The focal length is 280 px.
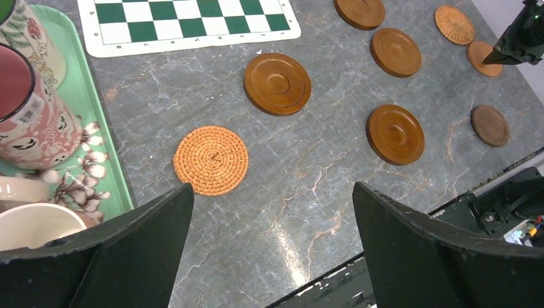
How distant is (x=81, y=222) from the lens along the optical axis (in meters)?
0.23

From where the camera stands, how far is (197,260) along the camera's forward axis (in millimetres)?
337

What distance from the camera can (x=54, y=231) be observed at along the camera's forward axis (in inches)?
10.26

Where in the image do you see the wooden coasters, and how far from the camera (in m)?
(277, 84), 0.442 m

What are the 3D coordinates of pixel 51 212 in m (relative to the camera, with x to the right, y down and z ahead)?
(-0.189, 0.047, 0.230)

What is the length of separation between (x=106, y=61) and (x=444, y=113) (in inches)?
22.90

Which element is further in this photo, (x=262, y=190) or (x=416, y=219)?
(x=262, y=190)

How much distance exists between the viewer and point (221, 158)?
37.9 centimetres

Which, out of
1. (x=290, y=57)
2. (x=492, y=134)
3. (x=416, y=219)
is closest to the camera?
(x=416, y=219)

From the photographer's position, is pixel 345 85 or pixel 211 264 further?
pixel 345 85

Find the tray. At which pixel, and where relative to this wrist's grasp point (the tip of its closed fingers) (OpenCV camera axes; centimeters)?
(86, 90), offset (-24.6, -10.4, 21.1)

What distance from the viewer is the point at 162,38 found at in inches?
16.43

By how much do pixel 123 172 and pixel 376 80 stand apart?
438 mm

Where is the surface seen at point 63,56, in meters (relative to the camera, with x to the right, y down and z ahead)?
(-0.277, -0.128, 0.357)

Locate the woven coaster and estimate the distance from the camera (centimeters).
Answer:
(211, 160), 37.5 centimeters

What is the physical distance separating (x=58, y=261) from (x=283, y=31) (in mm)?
493

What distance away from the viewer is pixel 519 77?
63.5 centimetres

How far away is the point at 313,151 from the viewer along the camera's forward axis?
426 mm

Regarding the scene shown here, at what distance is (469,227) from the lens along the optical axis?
1.510 ft

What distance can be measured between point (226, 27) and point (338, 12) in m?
0.23
